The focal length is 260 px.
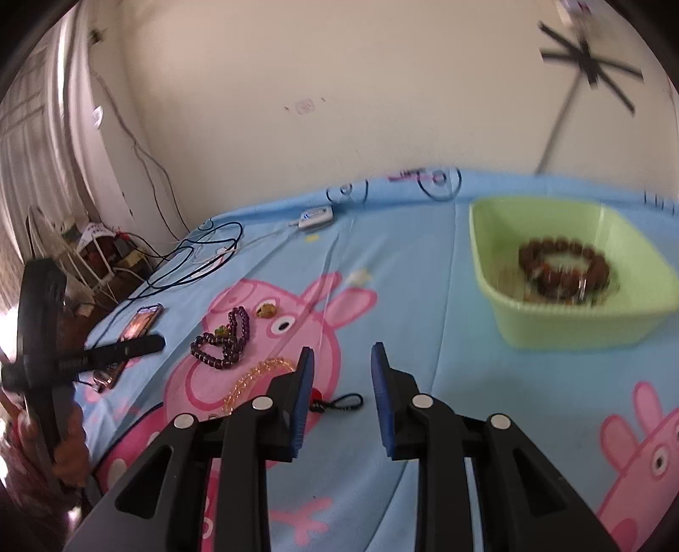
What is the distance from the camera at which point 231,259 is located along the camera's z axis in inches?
16.42

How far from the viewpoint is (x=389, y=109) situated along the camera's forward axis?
33.6 centimetres

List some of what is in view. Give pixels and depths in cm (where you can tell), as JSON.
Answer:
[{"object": "brown bead bracelet", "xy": [565, 272]}, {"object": "amber bead bracelet", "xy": [251, 376]}, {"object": "purple bead strand", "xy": [240, 323]}, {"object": "green basket", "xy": [501, 263], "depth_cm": 21.0}]

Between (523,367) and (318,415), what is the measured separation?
0.135m

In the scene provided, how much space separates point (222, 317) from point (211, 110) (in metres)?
0.490

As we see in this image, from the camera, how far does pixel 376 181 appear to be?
1.291 ft

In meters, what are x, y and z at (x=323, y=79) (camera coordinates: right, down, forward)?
(-0.031, -0.356, 0.333)

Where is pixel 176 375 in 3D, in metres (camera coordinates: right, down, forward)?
(-0.167, 0.086, 0.217)

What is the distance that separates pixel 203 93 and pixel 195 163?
0.641ft

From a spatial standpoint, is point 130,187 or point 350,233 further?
point 130,187

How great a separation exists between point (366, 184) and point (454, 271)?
0.791ft

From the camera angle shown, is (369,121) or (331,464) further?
(369,121)

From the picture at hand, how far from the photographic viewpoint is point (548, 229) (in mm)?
199

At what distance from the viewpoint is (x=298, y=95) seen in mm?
365

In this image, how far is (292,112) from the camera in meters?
0.392

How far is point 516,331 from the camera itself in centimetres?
12.8

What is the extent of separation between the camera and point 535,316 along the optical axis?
0.339 feet

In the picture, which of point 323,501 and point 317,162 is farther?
point 317,162
